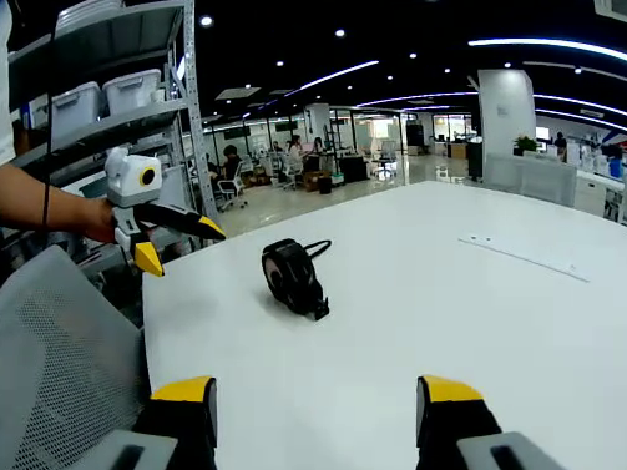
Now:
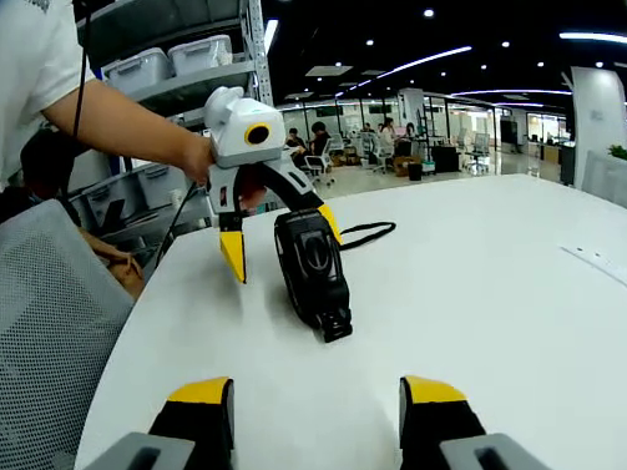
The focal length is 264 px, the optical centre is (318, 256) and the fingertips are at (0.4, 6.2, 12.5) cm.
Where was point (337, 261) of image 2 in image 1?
[312, 270]
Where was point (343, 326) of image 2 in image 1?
[324, 308]
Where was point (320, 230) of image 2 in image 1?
[300, 251]
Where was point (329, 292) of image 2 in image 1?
[312, 289]
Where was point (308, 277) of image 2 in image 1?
[298, 282]
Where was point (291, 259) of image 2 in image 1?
[285, 273]
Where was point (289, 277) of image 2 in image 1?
[283, 285]
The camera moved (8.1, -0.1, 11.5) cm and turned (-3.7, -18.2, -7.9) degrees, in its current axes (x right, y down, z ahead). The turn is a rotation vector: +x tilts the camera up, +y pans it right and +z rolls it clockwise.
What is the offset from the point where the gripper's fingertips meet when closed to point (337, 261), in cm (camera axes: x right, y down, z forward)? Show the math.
Match in image 1: (312, 270)
Lens distortion: small
Without the rotation = (312, 270) rotated by (3.7, 18.2, 7.9) degrees = (397, 258)
Disparity in x = 397 − 337 = 60 px
Pixels from centre = 397 − 318 = 79 px
Depth = (focal length × move right − pixels from centre × move ahead) ÷ disparity = (264 × 8.1 − 79 × 11.5) ÷ 60 = (2138.4 − 908.5) ÷ 60 = 1229.9 ÷ 60 = 20.5 cm
Right of the camera = (x − centre x) × depth ÷ focal length = (337 − 318) × 20.5 ÷ 264 = 1.5 cm
Down from the camera = (y − centre y) × depth ÷ focal length = (261 − 256) × 20.5 ÷ 264 = 0.4 cm
Offset = (right, down, depth) − fingertips = (1.5, 0.4, 20.5) − (0.4, 6.2, 12.5) = (1.1, -5.8, 8.0) cm
Would closing now pinch that exact spot? no
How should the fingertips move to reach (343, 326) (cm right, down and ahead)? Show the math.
Match in image 1: (324, 308)
Lens distortion: small
Without the rotation = (324, 308) rotated by (3.7, 18.2, 7.9) degrees = (404, 299)
Disparity in x = 404 − 343 = 61 px
Pixels from centre = 404 − 318 = 86 px
Depth = (focal length × move right − pixels from centre × move ahead) ÷ disparity = (264 × 8.1 − 86 × 11.5) ÷ 61 = (2138.4 − 989) ÷ 61 = 1149.4 ÷ 61 = 18.8 cm
Right of the camera ≈ 1.8 cm
Down from the camera ≈ 5.2 cm
Offset = (right, down, depth) − fingertips = (1.8, 5.2, 18.8) − (0.4, 6.2, 12.5) = (1.4, -1.0, 6.3) cm
Would closing now pinch that exact spot? no
